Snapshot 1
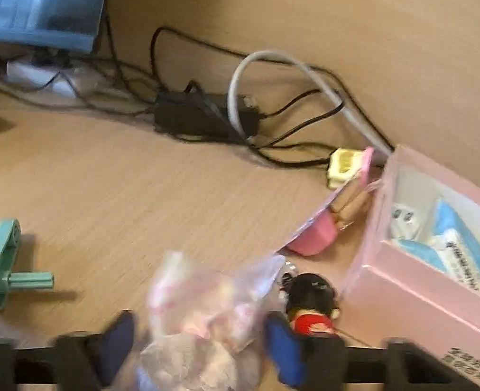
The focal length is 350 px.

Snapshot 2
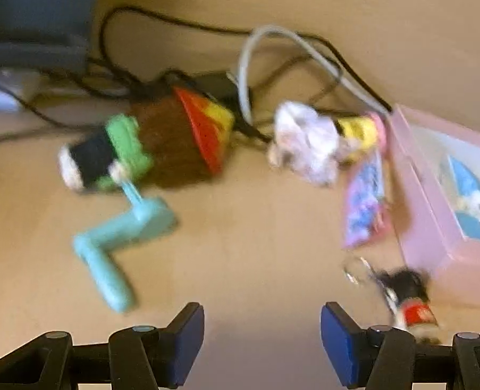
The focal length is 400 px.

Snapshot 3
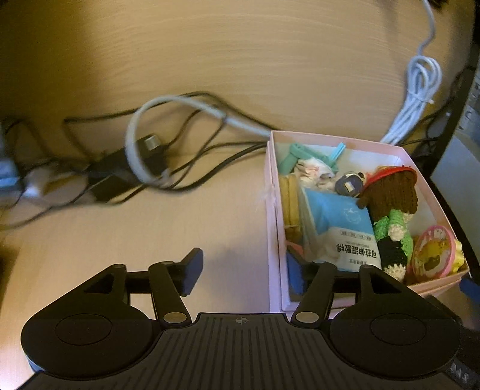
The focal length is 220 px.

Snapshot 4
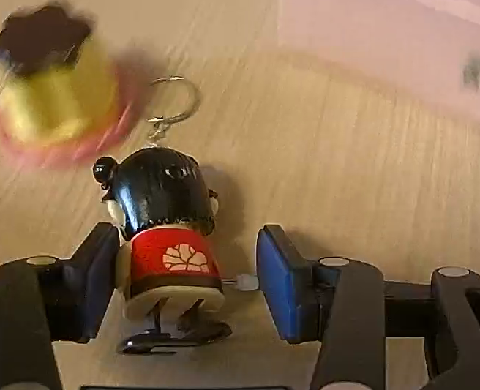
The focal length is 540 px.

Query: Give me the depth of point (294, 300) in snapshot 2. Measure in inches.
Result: I'd estimate 10 inches.
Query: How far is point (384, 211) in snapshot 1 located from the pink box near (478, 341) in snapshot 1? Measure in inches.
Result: It's about 4 inches.
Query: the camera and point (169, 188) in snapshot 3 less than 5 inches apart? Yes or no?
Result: No.
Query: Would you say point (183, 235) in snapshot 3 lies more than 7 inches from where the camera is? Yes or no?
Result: Yes.
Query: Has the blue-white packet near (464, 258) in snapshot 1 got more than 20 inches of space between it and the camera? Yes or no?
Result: No.
